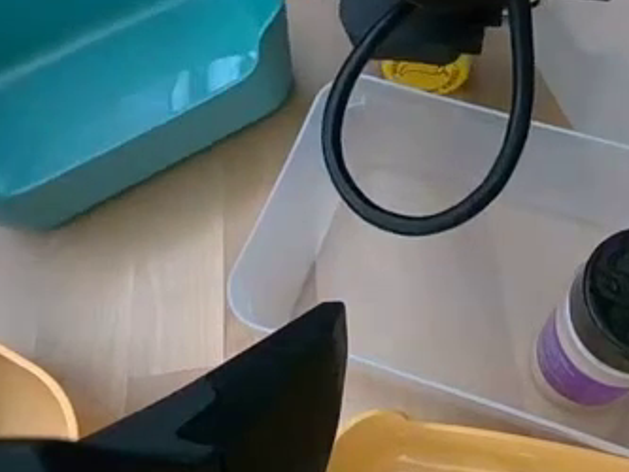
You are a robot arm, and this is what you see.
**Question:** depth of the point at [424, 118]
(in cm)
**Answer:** 29.6

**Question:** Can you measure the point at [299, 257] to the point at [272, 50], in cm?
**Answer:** 10.7

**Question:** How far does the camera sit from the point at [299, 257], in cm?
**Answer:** 31.8

